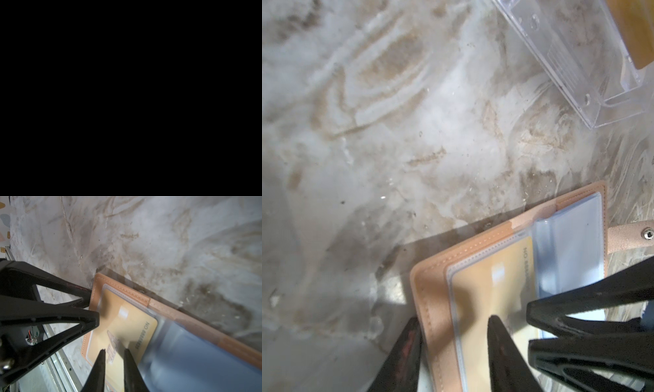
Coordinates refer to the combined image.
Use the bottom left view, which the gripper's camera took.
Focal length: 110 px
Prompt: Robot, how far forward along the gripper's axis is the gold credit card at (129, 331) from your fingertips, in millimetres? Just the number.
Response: 8

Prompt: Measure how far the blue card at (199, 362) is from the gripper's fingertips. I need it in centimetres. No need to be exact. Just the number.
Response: 6

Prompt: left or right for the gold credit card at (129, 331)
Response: right

